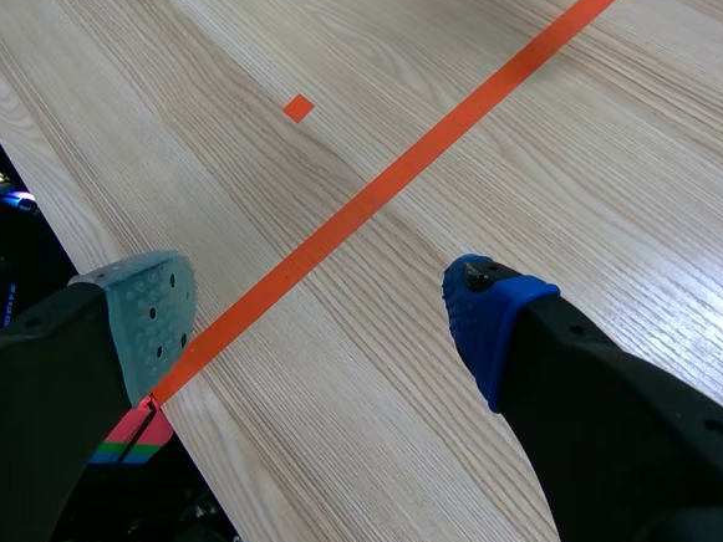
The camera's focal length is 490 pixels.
- Which one's further back, the surface at (69, 97) or the surface at (336, 257)? Reply in plain English.
- That's the surface at (69, 97).
- Which one's further back, the surface at (27, 204) or the surface at (560, 463)? Reply in plain English.
- That's the surface at (27, 204).
- Which one's further back, the surface at (16, 190) or the surface at (681, 210)? Reply in plain English.
- That's the surface at (16, 190).
- Estimate depth: the surface at (639, 4). Reply in plain English.
- That's 34.0 cm.
